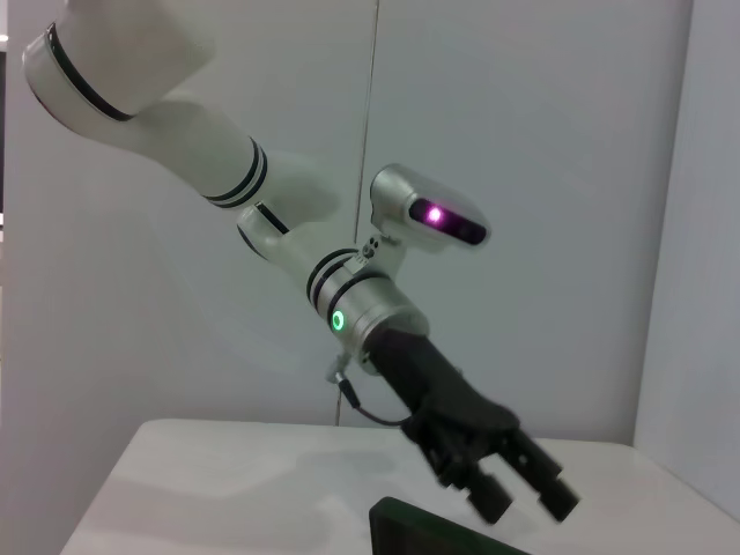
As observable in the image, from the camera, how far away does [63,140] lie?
28.39 inches

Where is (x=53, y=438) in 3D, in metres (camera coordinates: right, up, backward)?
(-0.354, -0.174, -0.773)

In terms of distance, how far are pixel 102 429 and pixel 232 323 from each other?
0.18 m

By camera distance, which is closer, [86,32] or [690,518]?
[86,32]

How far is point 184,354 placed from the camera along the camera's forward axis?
77.3 cm

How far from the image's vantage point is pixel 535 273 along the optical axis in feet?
2.63

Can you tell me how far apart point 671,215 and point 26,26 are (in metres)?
0.70

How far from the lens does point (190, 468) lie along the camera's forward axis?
25.40 inches

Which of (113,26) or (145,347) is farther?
(145,347)

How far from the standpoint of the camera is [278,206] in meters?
0.56

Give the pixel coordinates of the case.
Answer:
[434,531]

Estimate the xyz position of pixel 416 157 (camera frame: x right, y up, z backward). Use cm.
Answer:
(4.3, 13.4, -76.5)

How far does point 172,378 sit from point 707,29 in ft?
2.24

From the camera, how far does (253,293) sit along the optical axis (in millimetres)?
770

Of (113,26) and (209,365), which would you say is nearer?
(113,26)

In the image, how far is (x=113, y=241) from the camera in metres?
0.74

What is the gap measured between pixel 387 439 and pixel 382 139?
33.2cm

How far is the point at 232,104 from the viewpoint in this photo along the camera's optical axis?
73.5cm
